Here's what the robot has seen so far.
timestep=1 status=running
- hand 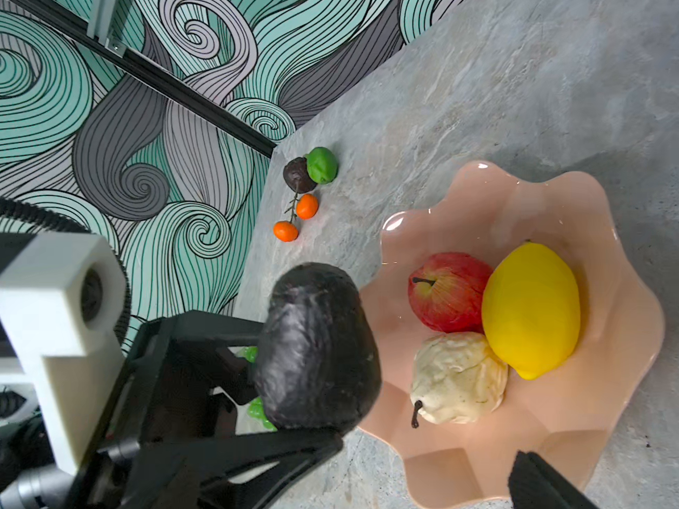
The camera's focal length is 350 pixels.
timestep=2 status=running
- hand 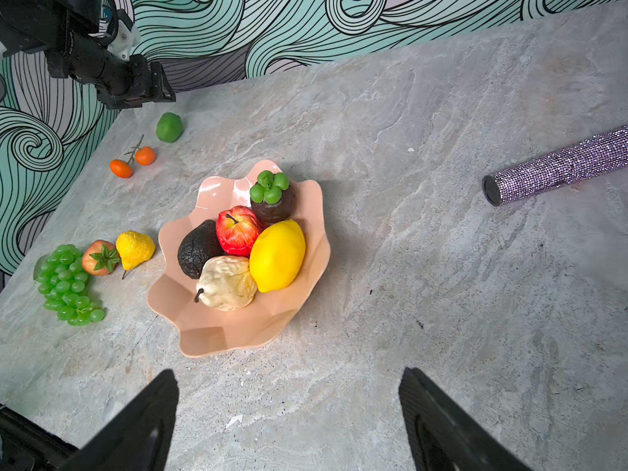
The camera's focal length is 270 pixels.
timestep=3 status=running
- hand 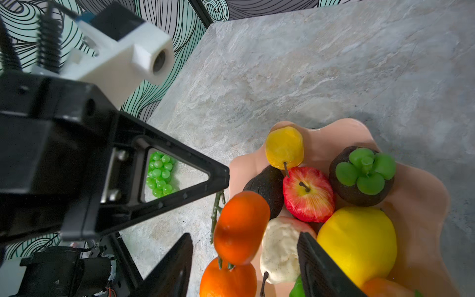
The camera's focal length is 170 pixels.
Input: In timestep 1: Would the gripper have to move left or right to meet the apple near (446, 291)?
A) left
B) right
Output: B
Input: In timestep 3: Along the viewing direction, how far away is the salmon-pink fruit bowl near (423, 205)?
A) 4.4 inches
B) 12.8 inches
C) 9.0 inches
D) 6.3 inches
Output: D
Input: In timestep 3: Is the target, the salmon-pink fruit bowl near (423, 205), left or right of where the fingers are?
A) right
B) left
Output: A
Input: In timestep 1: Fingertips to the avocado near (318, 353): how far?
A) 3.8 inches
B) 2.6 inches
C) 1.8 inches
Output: C
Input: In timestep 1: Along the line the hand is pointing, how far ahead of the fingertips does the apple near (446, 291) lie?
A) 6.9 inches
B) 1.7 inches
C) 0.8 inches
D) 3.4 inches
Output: A
